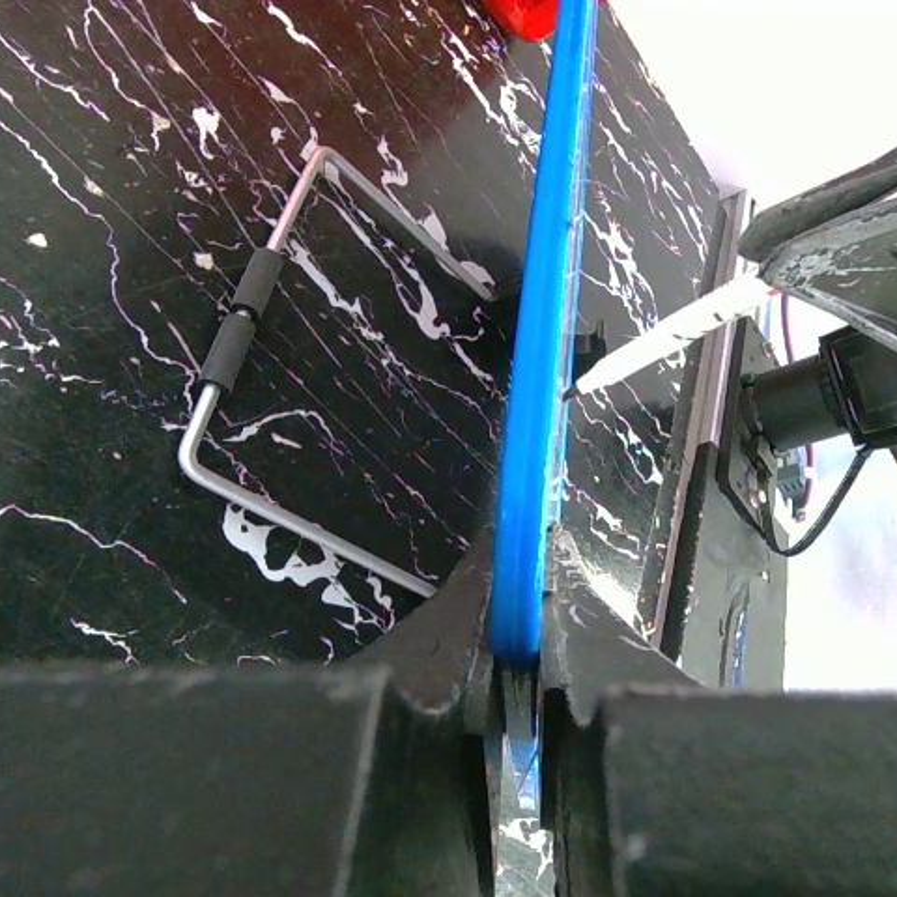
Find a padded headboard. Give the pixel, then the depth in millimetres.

not visible

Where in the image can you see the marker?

(664, 342)

